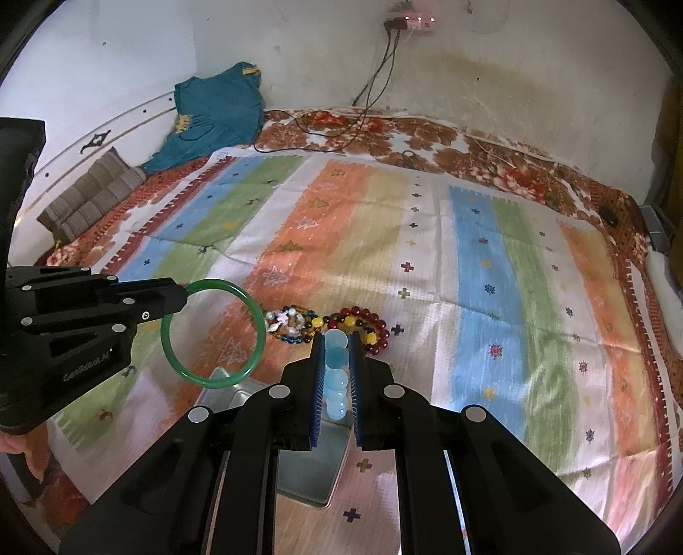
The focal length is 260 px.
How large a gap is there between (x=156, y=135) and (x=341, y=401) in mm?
1190

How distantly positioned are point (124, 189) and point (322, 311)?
75.5 cm

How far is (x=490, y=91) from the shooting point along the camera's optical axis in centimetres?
60.9

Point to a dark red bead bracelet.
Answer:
(376,329)

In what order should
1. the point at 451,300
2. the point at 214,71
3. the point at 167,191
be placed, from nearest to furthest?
the point at 451,300 → the point at 167,191 → the point at 214,71

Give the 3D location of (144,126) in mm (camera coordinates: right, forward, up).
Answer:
(-793, 698, 615)

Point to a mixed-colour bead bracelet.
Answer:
(286, 322)

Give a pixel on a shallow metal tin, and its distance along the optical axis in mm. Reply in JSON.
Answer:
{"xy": [307, 474], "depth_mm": 209}

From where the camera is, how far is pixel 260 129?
0.80m

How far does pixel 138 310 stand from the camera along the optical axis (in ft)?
0.34

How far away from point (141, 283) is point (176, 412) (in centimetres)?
19.8

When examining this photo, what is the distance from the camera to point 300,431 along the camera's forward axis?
0.06m

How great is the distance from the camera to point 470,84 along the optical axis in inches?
24.54

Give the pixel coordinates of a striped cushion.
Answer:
[93, 192]

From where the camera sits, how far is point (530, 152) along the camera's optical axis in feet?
2.20

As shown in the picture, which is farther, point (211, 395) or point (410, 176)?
point (410, 176)

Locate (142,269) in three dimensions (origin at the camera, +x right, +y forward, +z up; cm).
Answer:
(-37.2, 38.9, 1.8)

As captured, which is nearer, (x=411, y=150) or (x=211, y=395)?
(x=211, y=395)

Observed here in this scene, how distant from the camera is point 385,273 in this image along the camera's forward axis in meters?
0.39

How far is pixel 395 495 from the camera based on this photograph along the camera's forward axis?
182 mm

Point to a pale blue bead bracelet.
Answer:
(335, 375)

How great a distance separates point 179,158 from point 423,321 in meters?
0.87
